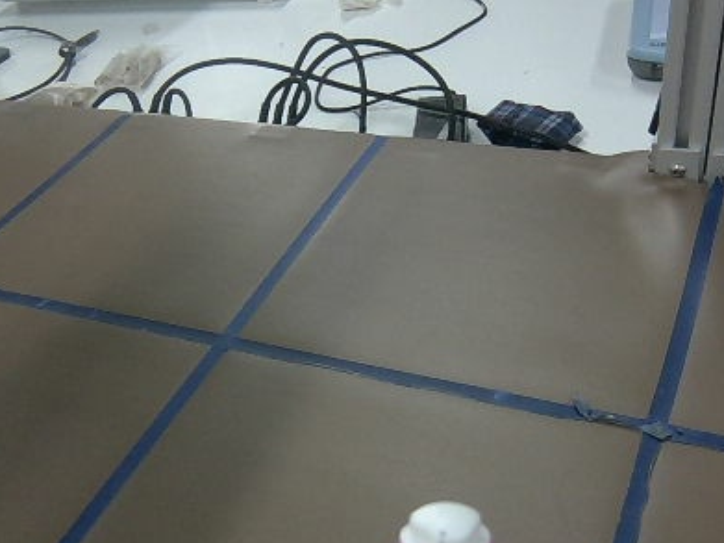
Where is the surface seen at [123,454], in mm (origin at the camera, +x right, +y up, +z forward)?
(-125, -96, 449)

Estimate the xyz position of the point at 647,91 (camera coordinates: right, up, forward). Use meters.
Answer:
(0.263, 0.166, 0.802)

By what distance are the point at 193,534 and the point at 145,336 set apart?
0.513 ft

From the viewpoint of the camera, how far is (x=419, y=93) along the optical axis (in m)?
0.845

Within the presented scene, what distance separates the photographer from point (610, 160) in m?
0.597

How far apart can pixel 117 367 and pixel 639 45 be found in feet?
1.937

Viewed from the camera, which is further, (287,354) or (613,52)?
(613,52)

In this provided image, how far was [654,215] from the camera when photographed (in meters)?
0.541

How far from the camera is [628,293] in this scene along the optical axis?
49.0 cm

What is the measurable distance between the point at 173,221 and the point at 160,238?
0.020 m

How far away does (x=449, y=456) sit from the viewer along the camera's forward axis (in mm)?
417

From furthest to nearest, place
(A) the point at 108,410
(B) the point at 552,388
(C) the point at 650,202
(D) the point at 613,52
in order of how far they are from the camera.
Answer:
1. (D) the point at 613,52
2. (C) the point at 650,202
3. (A) the point at 108,410
4. (B) the point at 552,388

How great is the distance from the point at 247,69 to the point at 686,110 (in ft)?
1.770

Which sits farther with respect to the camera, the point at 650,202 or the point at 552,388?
the point at 650,202

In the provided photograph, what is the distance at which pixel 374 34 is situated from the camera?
990mm

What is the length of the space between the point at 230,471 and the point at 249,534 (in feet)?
0.136

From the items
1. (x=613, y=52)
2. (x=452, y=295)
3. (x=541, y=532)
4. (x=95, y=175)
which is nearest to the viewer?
(x=541, y=532)

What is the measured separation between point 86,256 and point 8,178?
0.156 m

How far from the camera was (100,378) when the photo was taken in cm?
49.9

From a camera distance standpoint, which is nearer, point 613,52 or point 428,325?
point 428,325

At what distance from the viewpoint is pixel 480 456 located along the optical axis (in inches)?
16.29

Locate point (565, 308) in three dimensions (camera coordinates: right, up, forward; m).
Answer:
(0.116, -0.021, 0.488)

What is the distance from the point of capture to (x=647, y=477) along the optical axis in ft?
1.278
